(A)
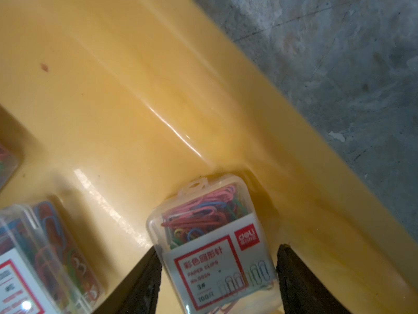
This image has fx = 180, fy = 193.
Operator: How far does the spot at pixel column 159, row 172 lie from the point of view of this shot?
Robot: Approximately 108 millimeters.
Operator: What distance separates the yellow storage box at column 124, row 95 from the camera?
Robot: It's roughly 103 millimeters from the lens.
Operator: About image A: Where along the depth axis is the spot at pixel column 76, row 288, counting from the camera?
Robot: The spot at pixel column 76, row 288 sits about 93 millimeters away.
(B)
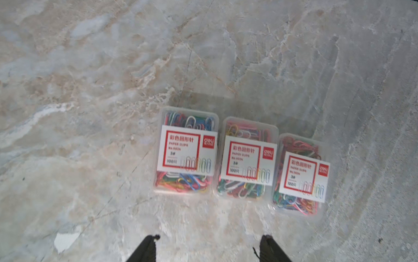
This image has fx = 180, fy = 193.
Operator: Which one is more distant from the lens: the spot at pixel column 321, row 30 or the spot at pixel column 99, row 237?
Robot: The spot at pixel column 321, row 30 is deeper.
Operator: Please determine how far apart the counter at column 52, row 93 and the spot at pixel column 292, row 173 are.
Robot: Straight line: 226 millimeters.
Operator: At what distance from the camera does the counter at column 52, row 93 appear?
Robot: Somewhere near 162 millimeters.
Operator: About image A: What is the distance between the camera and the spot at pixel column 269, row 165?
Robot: Approximately 111 millimeters.
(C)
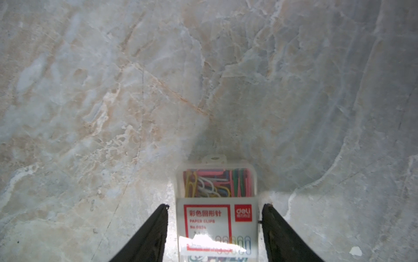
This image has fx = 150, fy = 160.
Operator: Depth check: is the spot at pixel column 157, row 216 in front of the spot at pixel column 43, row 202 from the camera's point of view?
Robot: Yes
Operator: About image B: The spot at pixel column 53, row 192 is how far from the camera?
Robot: Maybe 154 millimeters.
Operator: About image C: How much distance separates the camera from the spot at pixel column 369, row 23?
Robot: Roughly 98 millimeters from the viewpoint.
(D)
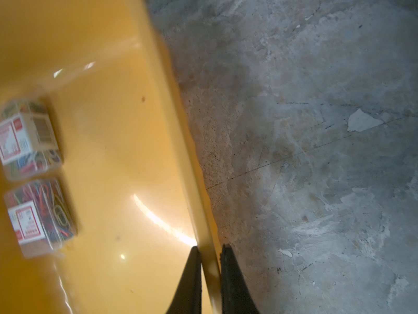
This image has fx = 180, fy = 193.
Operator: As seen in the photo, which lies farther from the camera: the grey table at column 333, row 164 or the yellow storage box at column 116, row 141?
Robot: The yellow storage box sits farther back.
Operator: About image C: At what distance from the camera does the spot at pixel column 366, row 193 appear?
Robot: 106 millimeters, roughly.
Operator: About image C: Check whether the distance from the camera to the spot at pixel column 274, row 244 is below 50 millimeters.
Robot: No
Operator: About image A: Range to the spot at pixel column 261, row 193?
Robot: Approximately 111 millimeters.
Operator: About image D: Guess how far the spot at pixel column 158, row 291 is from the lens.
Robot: About 172 millimeters from the camera.
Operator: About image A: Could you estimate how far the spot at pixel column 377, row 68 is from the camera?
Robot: That's 108 millimeters.
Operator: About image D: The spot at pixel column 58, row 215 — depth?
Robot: About 175 millimeters.
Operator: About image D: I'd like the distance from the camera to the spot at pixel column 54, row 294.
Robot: Depth: 196 millimeters.
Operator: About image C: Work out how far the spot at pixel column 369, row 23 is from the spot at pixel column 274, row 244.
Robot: Approximately 145 millimeters.
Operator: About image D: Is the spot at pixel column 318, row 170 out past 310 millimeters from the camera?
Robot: No
